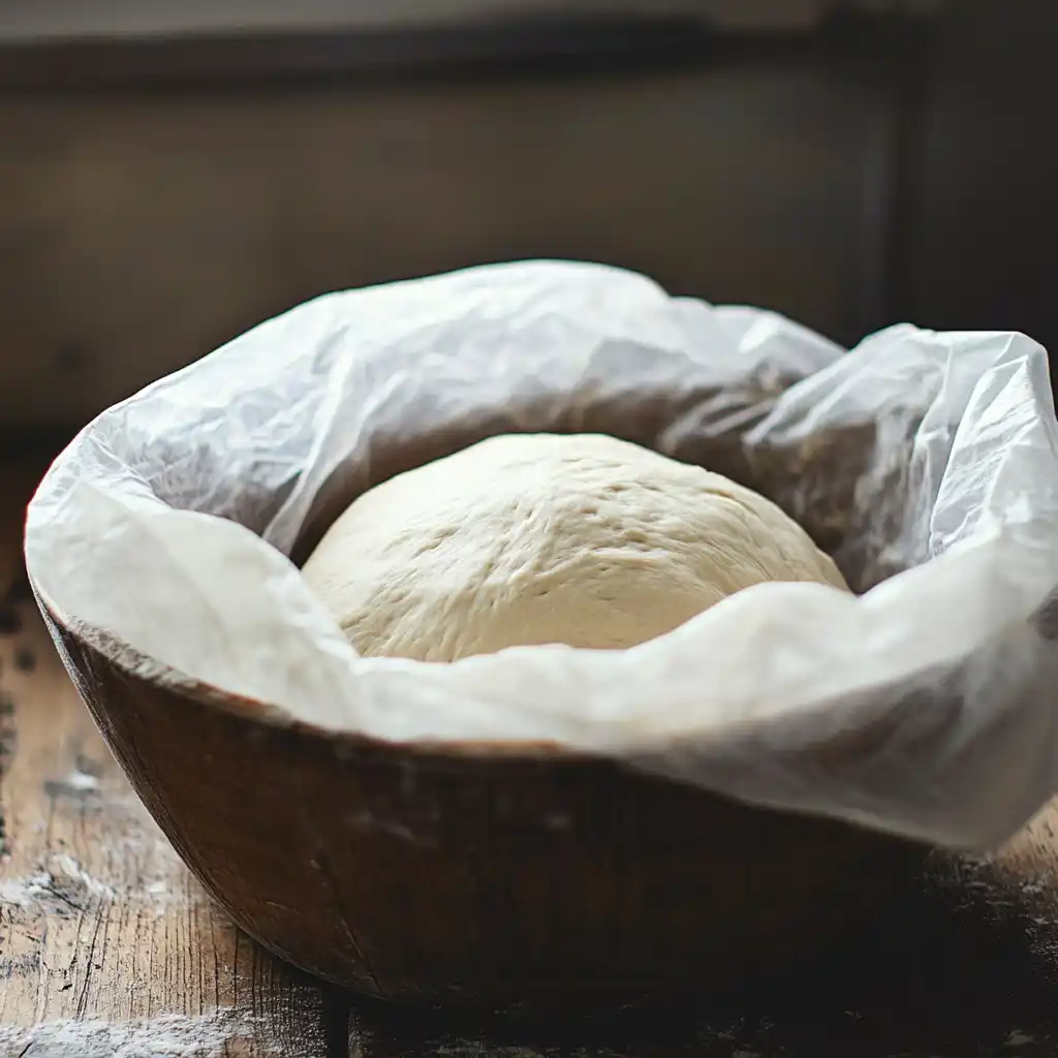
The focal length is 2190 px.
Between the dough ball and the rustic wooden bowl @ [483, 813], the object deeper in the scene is the dough ball.
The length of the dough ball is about 18 cm.
